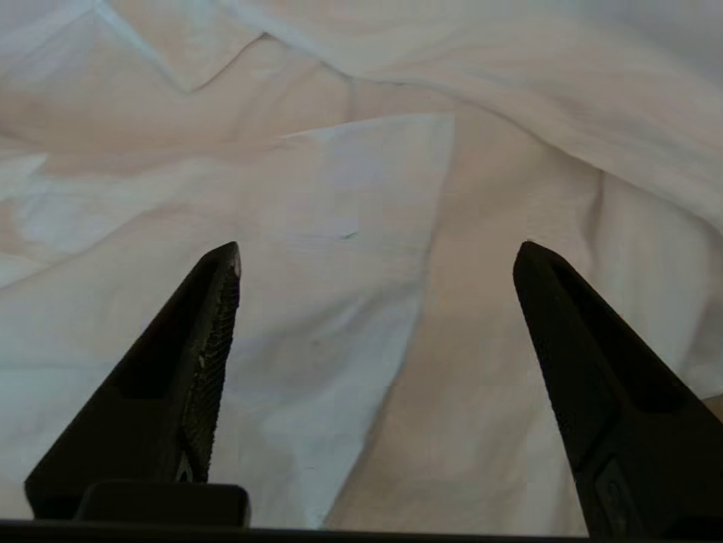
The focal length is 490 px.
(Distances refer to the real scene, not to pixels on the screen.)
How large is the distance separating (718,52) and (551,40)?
0.078 m

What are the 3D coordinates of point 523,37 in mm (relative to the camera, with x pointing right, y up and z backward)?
(92, 133, -286)

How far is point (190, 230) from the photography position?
0.269m

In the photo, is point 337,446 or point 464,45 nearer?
point 337,446

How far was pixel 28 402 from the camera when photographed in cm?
25.3

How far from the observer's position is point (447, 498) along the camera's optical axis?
0.853 ft

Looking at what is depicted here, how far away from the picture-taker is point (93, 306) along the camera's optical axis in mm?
260

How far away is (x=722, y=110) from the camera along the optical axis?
25.4 centimetres

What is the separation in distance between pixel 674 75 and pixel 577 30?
0.055 m

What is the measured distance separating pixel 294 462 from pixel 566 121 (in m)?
0.222

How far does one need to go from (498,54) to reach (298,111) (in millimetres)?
120

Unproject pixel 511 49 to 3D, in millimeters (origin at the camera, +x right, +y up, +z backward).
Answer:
(86, 126, -285)

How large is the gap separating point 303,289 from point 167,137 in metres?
0.146

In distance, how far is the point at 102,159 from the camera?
0.291 m

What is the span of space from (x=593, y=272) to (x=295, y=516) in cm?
19.7

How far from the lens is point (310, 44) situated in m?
0.314

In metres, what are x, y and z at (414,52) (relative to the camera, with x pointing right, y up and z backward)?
(0.032, 0.132, -0.300)

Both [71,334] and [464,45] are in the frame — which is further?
[464,45]

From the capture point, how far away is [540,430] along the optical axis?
27.9 cm

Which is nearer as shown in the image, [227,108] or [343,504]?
[343,504]

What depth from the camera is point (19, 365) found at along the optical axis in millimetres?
257
